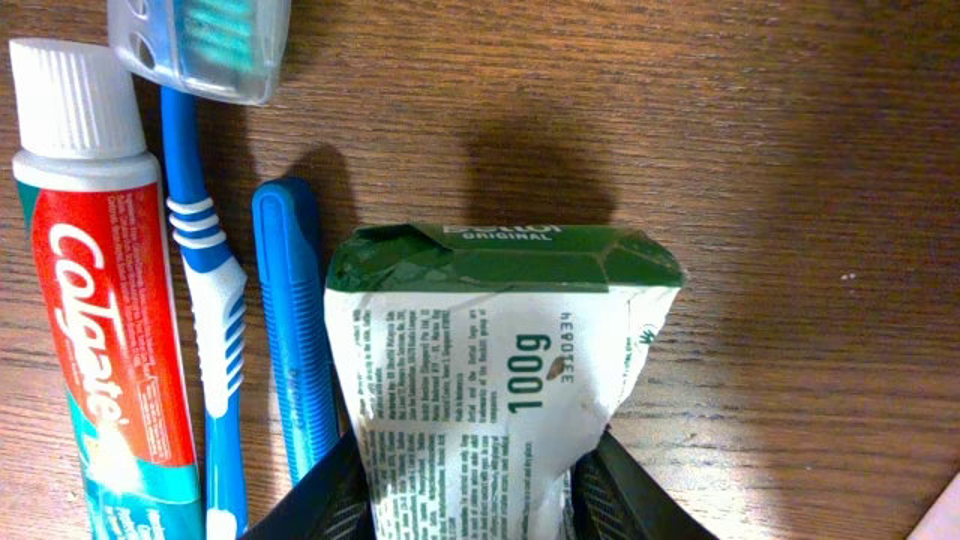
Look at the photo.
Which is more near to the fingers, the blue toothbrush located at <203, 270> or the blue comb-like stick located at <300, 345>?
the blue comb-like stick
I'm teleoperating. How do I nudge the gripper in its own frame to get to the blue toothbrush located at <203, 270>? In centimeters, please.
left 5.6 cm, then up 2.8 cm, then forward 1.9 cm
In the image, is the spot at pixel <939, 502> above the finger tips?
no
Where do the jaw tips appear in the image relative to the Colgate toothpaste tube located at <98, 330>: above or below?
below
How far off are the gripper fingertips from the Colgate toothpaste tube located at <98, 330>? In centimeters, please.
7.9 cm
